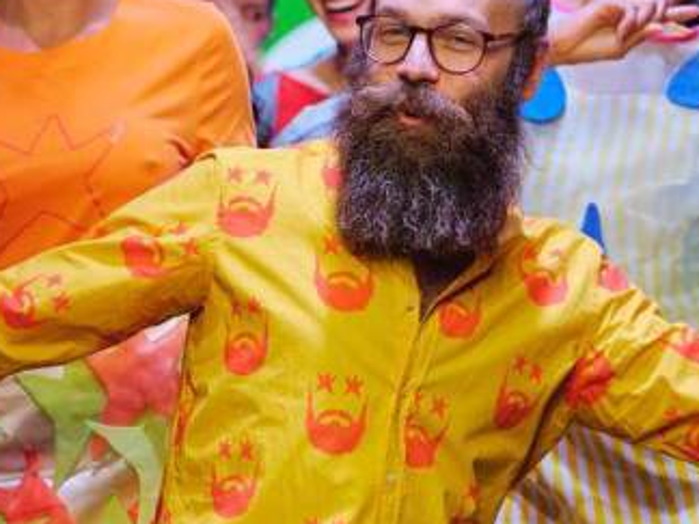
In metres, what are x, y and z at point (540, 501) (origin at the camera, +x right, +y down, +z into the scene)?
(0.29, 0.36, 7.59)

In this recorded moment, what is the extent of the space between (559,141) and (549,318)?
4.76 ft

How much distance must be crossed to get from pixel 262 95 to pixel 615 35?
3309 mm

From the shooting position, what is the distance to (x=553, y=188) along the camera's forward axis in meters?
7.78

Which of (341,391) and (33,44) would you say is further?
(33,44)

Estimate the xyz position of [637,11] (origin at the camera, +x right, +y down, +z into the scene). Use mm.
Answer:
(414, -359, 7249)

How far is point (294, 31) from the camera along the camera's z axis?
44.7 feet

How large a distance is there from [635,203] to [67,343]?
1.65 meters

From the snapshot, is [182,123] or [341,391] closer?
[341,391]

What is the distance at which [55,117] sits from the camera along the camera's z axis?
741 cm

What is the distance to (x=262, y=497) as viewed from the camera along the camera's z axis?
6.13 metres

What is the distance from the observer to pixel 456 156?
21.0ft

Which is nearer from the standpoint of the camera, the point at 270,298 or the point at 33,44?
the point at 270,298

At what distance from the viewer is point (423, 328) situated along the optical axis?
6.30 m

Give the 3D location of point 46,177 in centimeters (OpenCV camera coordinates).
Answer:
(-44, -12, 734)

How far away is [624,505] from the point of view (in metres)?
7.54

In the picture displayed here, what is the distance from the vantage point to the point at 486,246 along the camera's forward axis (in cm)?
642

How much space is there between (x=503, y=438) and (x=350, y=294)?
0.29m

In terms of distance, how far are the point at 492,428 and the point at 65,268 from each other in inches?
23.3

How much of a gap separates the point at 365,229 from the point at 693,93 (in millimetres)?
1607

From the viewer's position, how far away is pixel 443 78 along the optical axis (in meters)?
6.46
